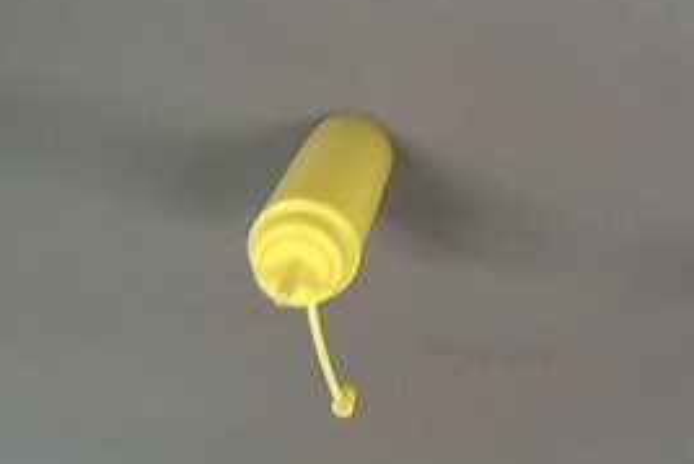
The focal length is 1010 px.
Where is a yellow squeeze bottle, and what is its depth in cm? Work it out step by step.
Pixel: (306, 237)
Edge pixels: (249, 250), (357, 267)
Apparent span = √((357 − 249)² + (267 − 250)²) = 109 px
Physical span ≈ 4.5 cm
Depth = focal length × physical span / apparent span = 1010 × 4.5 / 109 = 41.7 cm
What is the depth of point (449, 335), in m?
0.594
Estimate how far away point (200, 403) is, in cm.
61.7
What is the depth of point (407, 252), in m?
0.573
